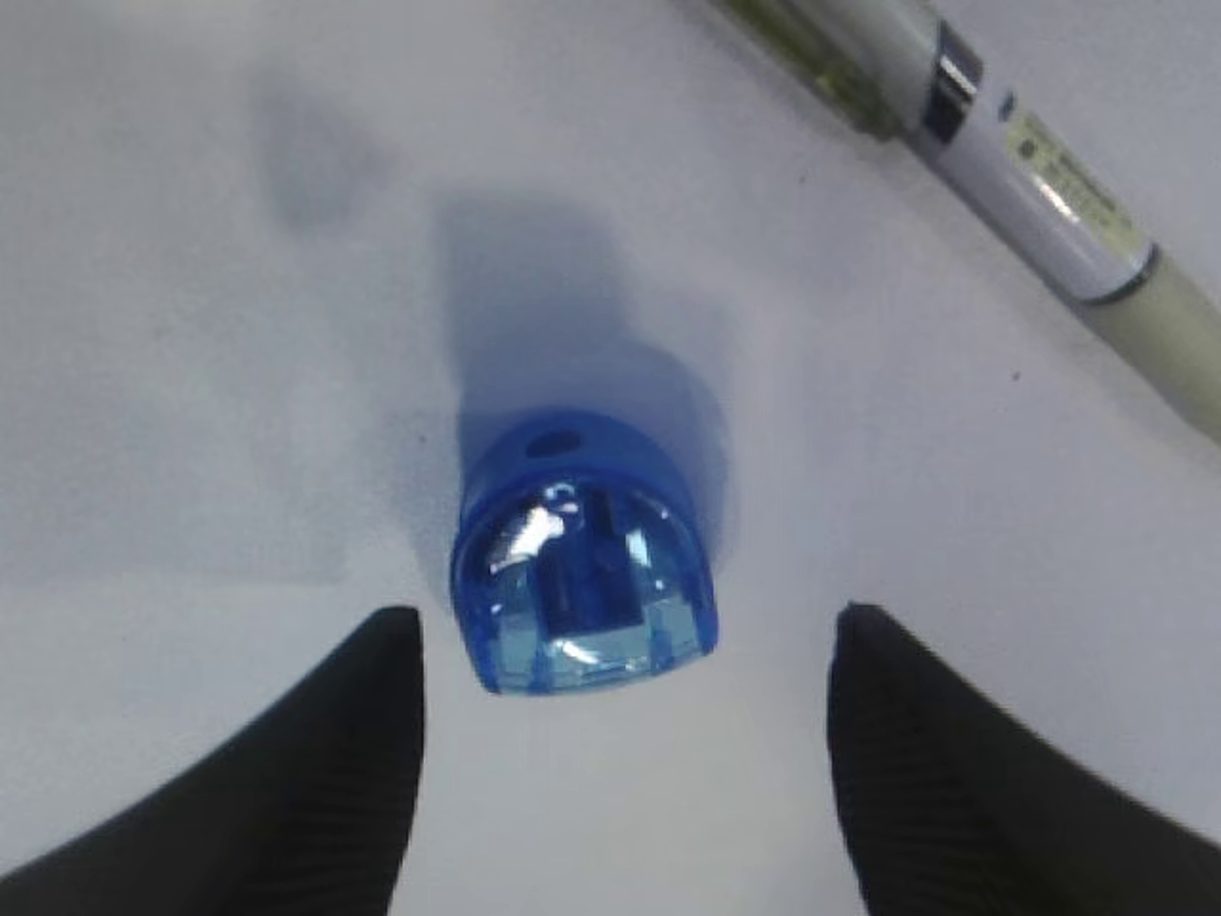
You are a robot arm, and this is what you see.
the blue pencil sharpener distance to camera:
0.126 m
required jaw opening for the blue pencil sharpener:
0.034 m
the white-grey pen depth (from camera):
0.116 m
